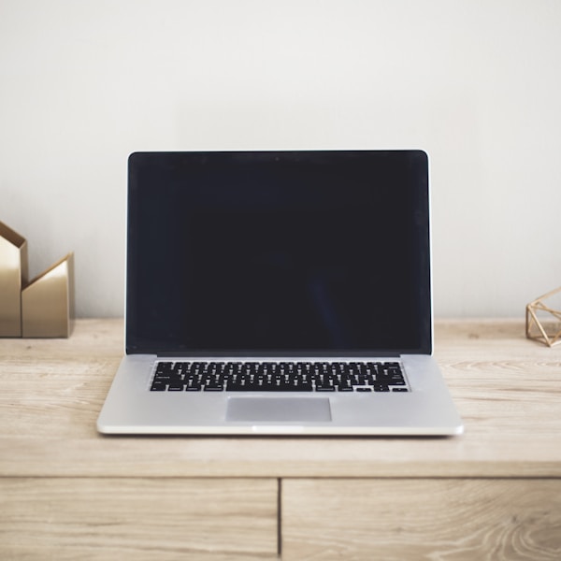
[INFO] longest extent of the laptop keyboard: 27 cm
[INFO] the trackpad len: 11 cm
[INFO] 3D distance between the trackpad @ (279, 409) and the laptop keyboard @ (279, 378): 7 cm
[INFO] the gold geometric decor object @ (50, 301) est. width: 7 cm
[INFO] width of the laptop in scene: 35 cm
[INFO] the trackpad or the gold geometric decor object @ (50, 301) in front: the trackpad
[INFO] the laptop depth estimate: 110 cm
